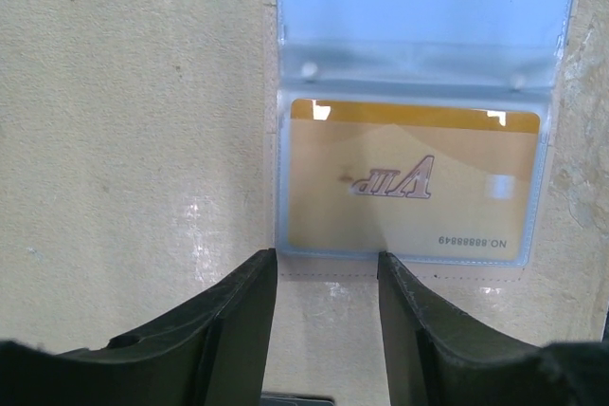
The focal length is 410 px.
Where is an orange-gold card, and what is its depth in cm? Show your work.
Pixel: (409, 175)
Endpoints: (288, 173), (530, 188)
Size in the image = √((530 − 288)² + (188 − 173)²) = 242 px
Actual size ≈ 9.2 cm
Depth = focal length × actual size / size in the image = 410 × 9.2 / 242 = 15.6 cm
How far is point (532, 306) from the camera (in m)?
0.168
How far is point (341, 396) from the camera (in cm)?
18.1
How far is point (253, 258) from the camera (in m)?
0.131
